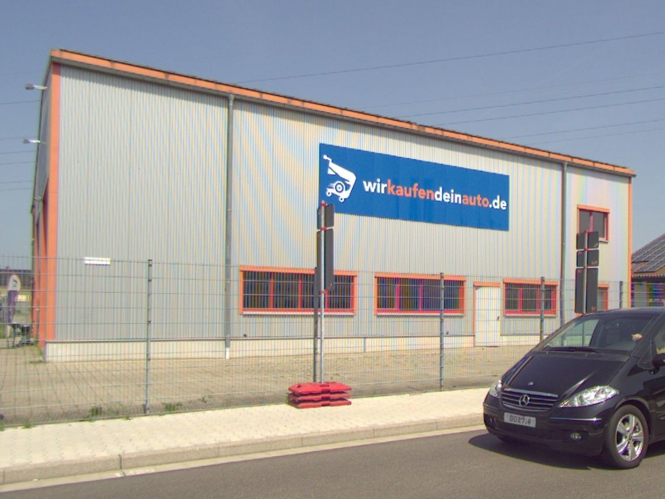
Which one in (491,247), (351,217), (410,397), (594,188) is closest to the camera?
(410,397)

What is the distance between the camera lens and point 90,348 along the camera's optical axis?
1590 centimetres

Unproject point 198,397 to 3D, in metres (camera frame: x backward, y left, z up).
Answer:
(-9.67, 2.12, -2.28)

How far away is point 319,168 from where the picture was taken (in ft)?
63.0

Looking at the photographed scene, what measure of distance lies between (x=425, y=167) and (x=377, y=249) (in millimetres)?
3425

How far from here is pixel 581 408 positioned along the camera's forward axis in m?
6.36

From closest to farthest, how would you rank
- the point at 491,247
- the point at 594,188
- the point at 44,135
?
1. the point at 44,135
2. the point at 491,247
3. the point at 594,188

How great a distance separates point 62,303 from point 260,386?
7.33 metres

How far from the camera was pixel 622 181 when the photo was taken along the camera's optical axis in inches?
1022

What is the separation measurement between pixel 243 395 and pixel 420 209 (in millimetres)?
12428

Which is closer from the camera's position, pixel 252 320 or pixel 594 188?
pixel 252 320

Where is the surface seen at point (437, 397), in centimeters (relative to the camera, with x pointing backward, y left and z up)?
(-915, -164, -222)

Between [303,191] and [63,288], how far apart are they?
716 cm

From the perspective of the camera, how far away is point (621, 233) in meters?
25.7

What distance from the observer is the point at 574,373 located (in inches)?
257

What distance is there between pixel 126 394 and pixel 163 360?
534 cm

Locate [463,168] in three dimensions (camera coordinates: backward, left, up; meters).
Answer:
(-21.78, -4.80, 2.86)

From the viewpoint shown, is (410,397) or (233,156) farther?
(233,156)

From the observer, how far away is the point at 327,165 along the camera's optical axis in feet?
63.2

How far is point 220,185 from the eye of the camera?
17733mm

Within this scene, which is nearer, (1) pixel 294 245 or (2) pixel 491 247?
(1) pixel 294 245

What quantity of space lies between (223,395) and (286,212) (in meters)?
9.44

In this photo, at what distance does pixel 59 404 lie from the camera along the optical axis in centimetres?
926
